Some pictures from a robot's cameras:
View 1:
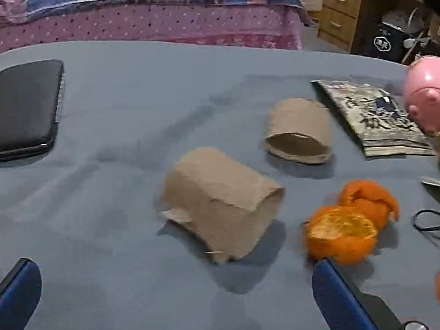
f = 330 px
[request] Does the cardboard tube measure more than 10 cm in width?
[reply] no
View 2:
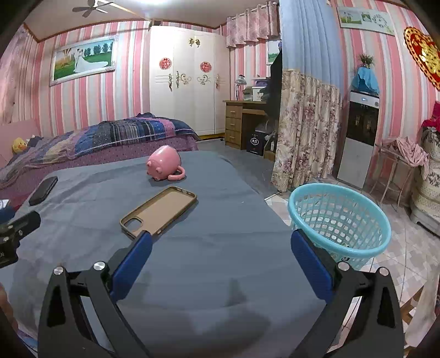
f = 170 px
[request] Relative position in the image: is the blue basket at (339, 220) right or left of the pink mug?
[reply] right
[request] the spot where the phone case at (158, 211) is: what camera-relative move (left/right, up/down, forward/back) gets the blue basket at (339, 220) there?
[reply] left 44.1 cm, up 5.3 cm, back 8.6 cm
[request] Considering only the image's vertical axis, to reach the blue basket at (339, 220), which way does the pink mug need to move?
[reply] down
